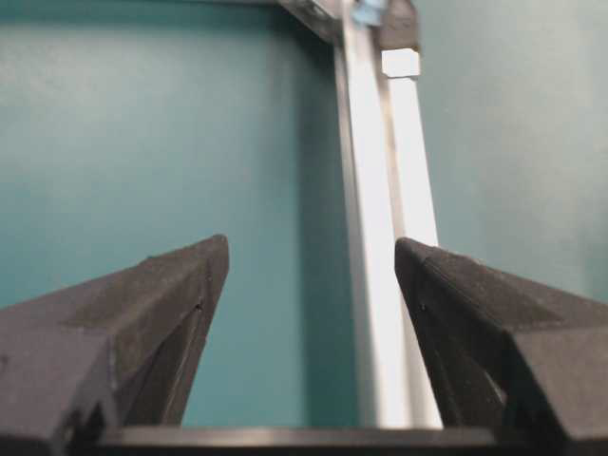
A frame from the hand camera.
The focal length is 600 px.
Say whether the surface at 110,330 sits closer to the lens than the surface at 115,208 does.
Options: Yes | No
Yes

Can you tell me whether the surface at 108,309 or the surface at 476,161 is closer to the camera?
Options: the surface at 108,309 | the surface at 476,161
the surface at 108,309

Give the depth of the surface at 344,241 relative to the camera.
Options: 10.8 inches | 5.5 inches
10.8 inches

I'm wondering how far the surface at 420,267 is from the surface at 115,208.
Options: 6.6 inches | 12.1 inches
6.6 inches

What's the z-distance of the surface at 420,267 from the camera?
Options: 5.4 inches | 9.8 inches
5.4 inches

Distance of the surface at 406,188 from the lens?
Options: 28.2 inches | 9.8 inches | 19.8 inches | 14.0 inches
9.8 inches

